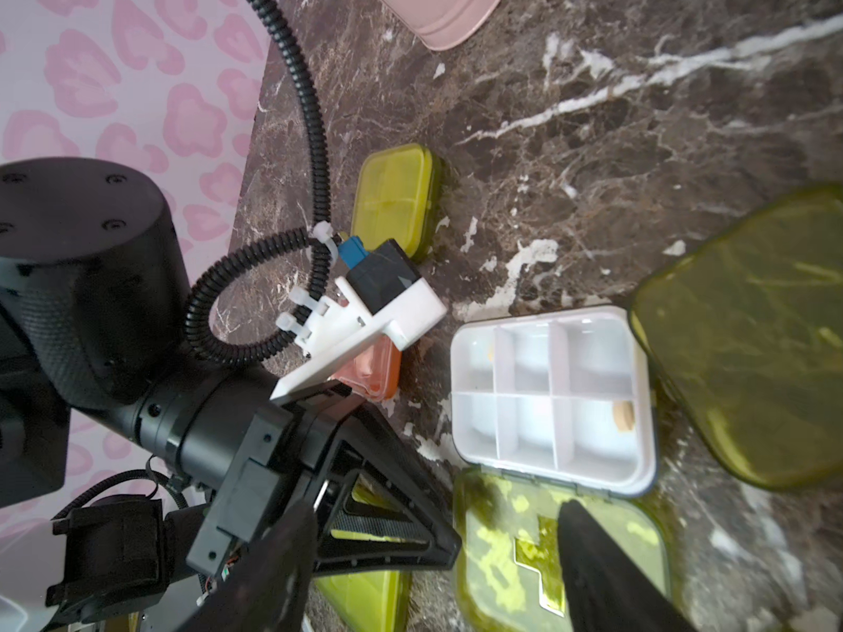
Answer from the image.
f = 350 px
Is the lime-lidded pillbox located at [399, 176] or the olive translucent lid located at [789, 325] located farther from the gripper's fingertips?
The lime-lidded pillbox.
To head to the white pillbox tray located at [543, 372], should the lime-lidded pillbox move down or up in the image?
Down.
Which side of the image would the white pillbox tray located at [543, 372] move toward on its way to the lime-lidded pillbox, the left or the right?
Left.
Does moving the lime-lidded pillbox to where the white pillbox tray located at [543, 372] is mean moving it farther from the camera or closer to the camera?
Closer.
